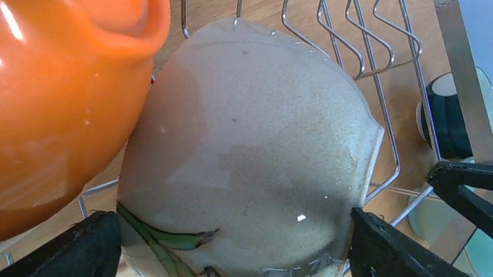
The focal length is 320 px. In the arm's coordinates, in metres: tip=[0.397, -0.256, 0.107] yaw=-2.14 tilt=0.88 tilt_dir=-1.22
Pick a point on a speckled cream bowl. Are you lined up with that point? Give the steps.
Speckled cream bowl: pixel (255, 141)
Spot straight below the gripper: (232, 229)
Offset right in the picture ~ -0.008 m (measured parallel to the ground, though from here the point appears right of the landing spot)
Offset up in the picture ~ 0.023 m
Picture right, in the arm's axes = (cos(yaw), sin(yaw)) = (cos(-2.14), sin(-2.14)) = (-0.539, -0.842)
Picture up, in the arm's axes = (-sin(yaw), cos(yaw)) = (0.842, -0.539)
Move = offset right * picture right + offset up * picture up = -0.008 * (-0.539, -0.842) + 0.023 * (0.842, -0.539) = (0.024, -0.006) m
Goal = tip + move = (0.397, -0.256) + (0.024, -0.006) = (0.421, -0.262) m
Distance to move = sqrt(0.024**2 + (-0.006)**2) = 0.025 m
Lined up (within 0.02 m)? 0.025 >= 0.02, so no
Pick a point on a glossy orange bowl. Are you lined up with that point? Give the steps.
Glossy orange bowl: pixel (41, 34)
Spot straight below the gripper: (232, 229)
Offset right in the picture ~ -0.058 m
Offset up in the picture ~ 0.037 m
Picture right, in the arm's axes = (cos(yaw), sin(yaw)) = (cos(-2.14), sin(-2.14)) = (-0.539, -0.842)
Picture up, in the arm's axes = (-sin(yaw), cos(yaw)) = (0.842, -0.539)
Move = offset right * picture right + offset up * picture up = -0.058 * (-0.539, -0.842) + 0.037 * (0.842, -0.539) = (0.062, 0.029) m
Goal = tip + move = (0.397, -0.256) + (0.062, 0.029) = (0.459, -0.227) m
Distance to move = sqrt(0.062**2 + 0.029**2) = 0.068 m
Lined up (within 0.02 m)? 0.068 >= 0.02, so no
